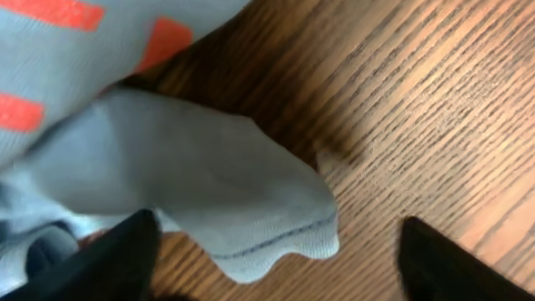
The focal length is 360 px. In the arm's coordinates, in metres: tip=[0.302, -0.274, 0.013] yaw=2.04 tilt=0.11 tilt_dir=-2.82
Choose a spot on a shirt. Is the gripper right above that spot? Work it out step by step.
Shirt: pixel (256, 207)
Spot straight below the gripper: (277, 224)
Error right in the picture ≈ -0.006 m
Error up in the picture ≈ 0.005 m
Picture right, in the arm's axes = (cos(yaw), sin(yaw)) = (cos(2.04), sin(2.04)) = (-0.452, 0.892)
Picture up, in the arm's axes = (-sin(yaw), cos(yaw)) = (-0.892, -0.452)
Move = error right * picture right + error up * picture up = -0.006 * (-0.452, 0.892) + 0.005 * (-0.892, -0.452) = (-0.002, -0.008) m
Goal = tip + move = (0.302, -0.274) + (-0.002, -0.008) = (0.300, -0.282) m
Length of the move = sqrt((-0.002)^2 + (-0.008)^2) = 0.008 m
Lined up (within 0.02 m)? 0.008 < 0.02, so yes
